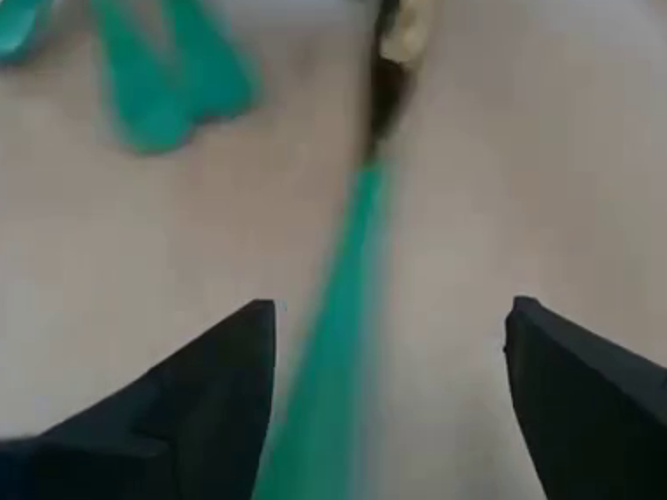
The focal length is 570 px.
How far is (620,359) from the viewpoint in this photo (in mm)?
79

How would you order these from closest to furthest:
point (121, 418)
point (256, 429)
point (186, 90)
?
1. point (121, 418)
2. point (256, 429)
3. point (186, 90)

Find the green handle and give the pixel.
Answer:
(308, 427)

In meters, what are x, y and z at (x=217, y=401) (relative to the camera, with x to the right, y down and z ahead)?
(-0.014, 0.018, 0.070)

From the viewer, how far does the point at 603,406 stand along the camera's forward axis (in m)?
0.075

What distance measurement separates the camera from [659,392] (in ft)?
0.227

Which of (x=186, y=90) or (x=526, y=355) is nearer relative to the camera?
(x=526, y=355)

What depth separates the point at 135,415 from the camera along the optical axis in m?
0.063

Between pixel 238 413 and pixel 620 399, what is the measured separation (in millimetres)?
50

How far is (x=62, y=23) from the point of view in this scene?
0.174m

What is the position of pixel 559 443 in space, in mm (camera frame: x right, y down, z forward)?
(35, 30, 87)

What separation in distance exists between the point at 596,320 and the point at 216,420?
0.306 ft

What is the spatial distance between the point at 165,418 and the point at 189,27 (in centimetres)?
14.3

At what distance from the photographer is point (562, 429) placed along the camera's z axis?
86 mm

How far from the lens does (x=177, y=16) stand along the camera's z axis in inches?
6.90

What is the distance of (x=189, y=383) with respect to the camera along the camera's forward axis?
0.071 meters

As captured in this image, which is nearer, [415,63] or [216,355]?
[216,355]

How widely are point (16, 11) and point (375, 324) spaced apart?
142 millimetres
